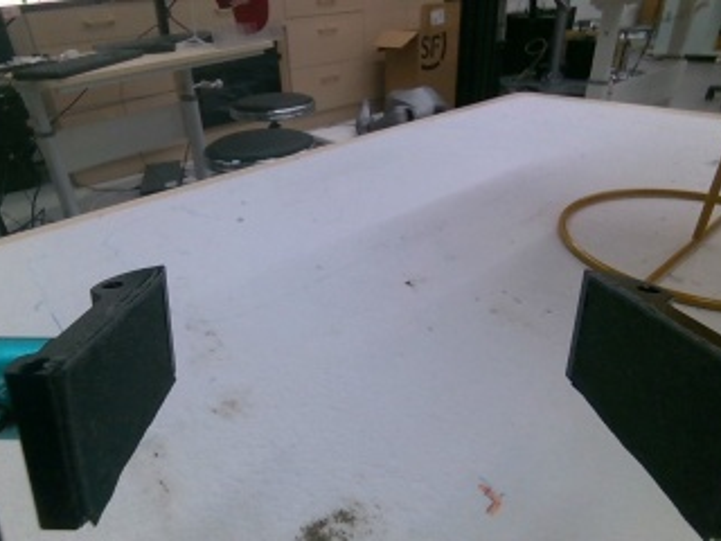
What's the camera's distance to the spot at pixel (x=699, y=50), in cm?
355
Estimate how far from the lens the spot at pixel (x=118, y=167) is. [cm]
239
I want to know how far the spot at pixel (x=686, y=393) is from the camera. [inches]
3
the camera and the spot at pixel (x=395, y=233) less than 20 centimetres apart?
No
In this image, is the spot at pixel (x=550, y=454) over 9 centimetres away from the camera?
Yes
